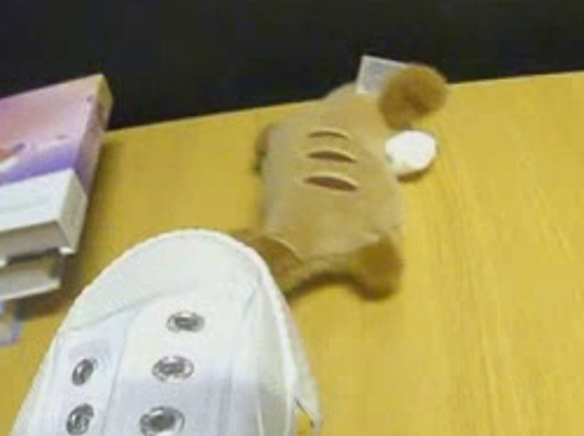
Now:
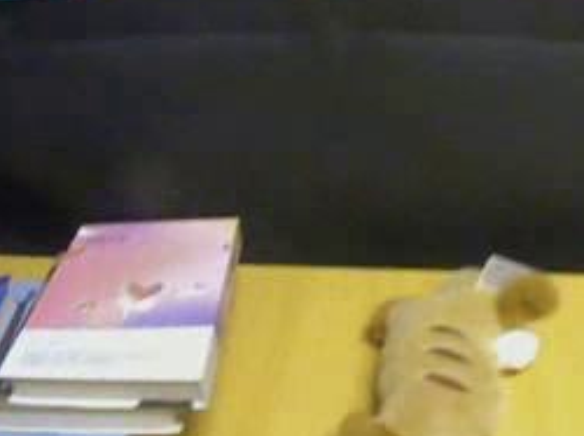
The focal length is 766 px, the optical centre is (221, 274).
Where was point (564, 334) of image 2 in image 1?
[464, 134]
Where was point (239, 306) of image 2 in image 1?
[117, 163]
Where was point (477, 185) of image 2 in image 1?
[357, 17]
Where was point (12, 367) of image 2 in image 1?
out of view
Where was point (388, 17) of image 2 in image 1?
out of view
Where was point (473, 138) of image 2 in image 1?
out of view
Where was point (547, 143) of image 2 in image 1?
out of view
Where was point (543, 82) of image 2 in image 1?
out of view
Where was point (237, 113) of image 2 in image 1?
out of view
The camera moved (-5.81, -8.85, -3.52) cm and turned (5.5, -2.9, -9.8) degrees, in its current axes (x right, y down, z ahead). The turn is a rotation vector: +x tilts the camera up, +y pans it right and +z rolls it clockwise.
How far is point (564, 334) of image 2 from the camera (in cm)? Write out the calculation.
Same point in image 1: (464, 134)
Lens distortion: too large to triangulate
Estimated depth ≈ 64.5 cm
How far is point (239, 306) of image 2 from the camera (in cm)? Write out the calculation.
Same point in image 1: (117, 163)
Lens distortion: too large to triangulate
Estimated depth ≈ 76.3 cm
